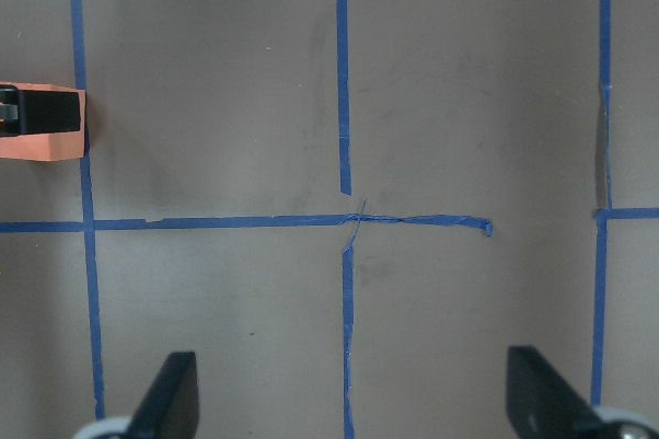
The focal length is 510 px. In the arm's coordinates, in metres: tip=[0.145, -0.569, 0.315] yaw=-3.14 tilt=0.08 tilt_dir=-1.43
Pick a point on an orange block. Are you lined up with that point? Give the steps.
Orange block: pixel (59, 146)
Spot straight below the gripper: (331, 231)
Error right in the image: about -0.229 m
Error up in the image: about 0.083 m
Image right, in the arm's axes = (cos(yaw), sin(yaw)) = (cos(-3.14), sin(-3.14)) = (-1.000, -0.002)
Image up, in the arm's axes = (-sin(yaw), cos(yaw)) = (0.002, -1.000)
Move = error right * image right + error up * image up = -0.229 * (-1.000, -0.002) + 0.083 * (0.002, -1.000) = (0.229, -0.083) m
New position = tip + move = (0.145, -0.569) + (0.229, -0.083) = (0.374, -0.652) m
Distance to move = sqrt(0.229^2 + (-0.083)^2) = 0.244 m
Lined up (within 0.02 m)? 0.244 >= 0.02, so no
